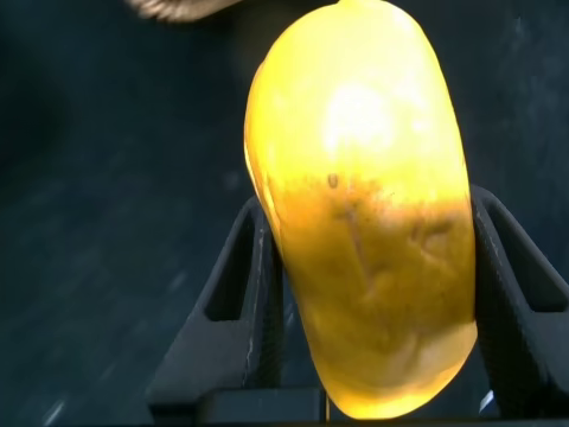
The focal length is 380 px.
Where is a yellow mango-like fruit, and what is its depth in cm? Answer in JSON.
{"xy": [353, 150], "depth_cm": 7.4}
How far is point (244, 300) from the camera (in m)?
0.080
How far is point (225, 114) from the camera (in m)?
0.180
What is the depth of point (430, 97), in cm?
8.1
